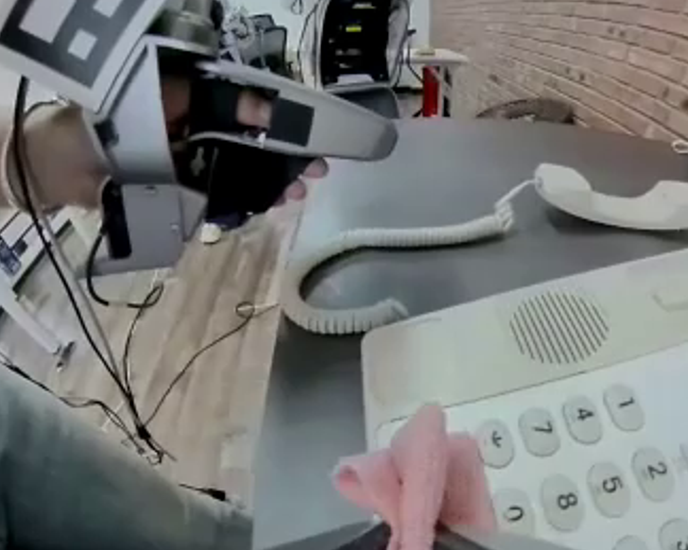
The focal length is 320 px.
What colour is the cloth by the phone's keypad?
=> The cloth is pink.
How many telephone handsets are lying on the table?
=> Just one.
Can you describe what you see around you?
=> I see a grey table with a large-button corded telephone on it, its handset lying off the base, and a pink cloth near the keypad. On the left, a person's hand is holding a gripper-like device with a black-and-white marker on it. Behind the table there is a brick wall, and cables run across a wood-look floor.
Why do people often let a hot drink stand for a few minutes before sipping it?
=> They let it cool down so that it doesn't burn their mouth.
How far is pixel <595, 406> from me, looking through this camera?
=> approximately 9.2 centimeters
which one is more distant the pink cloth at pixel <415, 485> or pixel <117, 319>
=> pixel <117, 319>
